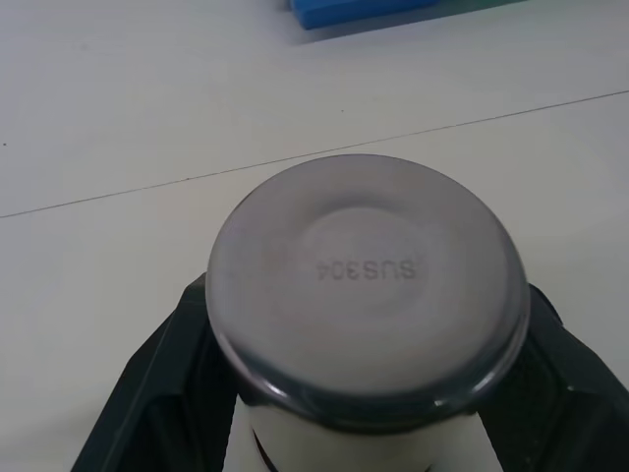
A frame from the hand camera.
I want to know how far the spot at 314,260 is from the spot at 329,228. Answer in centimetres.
0.7 cm.
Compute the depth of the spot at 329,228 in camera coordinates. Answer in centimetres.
6.6 cm.
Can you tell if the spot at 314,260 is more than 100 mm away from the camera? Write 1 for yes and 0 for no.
0
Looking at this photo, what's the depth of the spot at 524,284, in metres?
0.063 m.
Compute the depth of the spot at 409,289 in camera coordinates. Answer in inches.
2.4 in.
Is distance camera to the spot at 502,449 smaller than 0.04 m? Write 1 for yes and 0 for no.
0
